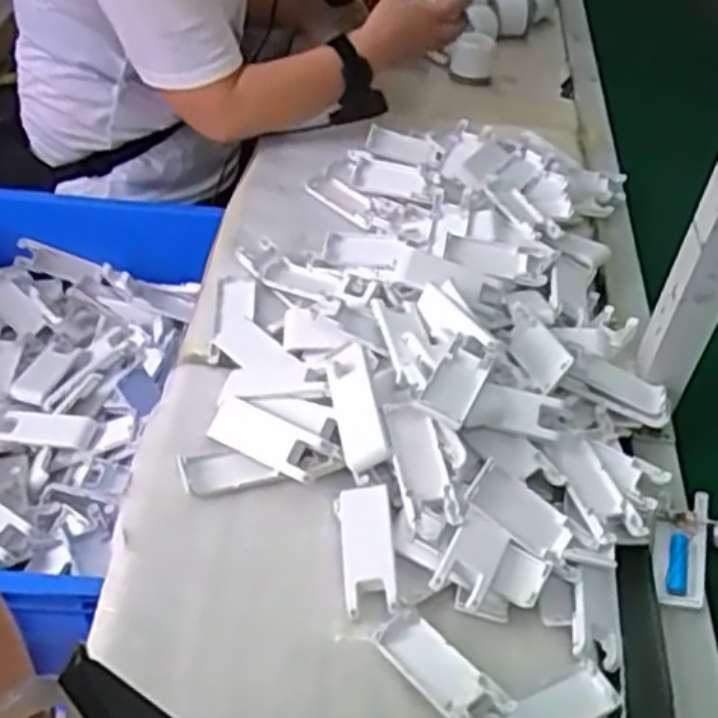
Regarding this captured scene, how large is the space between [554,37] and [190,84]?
58.7 centimetres

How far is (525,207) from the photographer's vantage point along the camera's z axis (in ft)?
2.943

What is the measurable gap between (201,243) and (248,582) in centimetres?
50.8

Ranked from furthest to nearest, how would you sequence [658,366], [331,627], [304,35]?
[304,35]
[658,366]
[331,627]

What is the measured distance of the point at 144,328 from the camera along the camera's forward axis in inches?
40.19

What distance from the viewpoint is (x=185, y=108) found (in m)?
1.073

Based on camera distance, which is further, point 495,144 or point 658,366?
point 495,144

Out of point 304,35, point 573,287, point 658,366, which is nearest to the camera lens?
point 658,366

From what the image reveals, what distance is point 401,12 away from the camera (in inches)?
40.31

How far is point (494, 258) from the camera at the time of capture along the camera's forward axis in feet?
2.788

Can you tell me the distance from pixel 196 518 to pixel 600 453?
1.070ft

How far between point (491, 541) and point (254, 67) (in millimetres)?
633

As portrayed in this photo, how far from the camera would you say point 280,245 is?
0.902 metres

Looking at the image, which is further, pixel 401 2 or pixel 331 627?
pixel 401 2

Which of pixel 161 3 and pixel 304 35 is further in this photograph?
pixel 304 35

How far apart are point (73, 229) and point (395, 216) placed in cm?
41.8

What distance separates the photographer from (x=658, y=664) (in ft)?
1.976

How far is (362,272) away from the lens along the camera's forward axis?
83.9cm

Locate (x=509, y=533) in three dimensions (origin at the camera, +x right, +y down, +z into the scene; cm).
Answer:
(11.1, 12.9, 63.9)

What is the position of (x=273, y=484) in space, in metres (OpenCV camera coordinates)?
(-0.067, 0.100, 0.689)

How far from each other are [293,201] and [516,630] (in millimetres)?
547

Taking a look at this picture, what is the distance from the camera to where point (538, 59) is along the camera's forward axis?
4.144 feet

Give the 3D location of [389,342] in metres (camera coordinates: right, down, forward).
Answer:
(0.025, -0.014, 0.722)
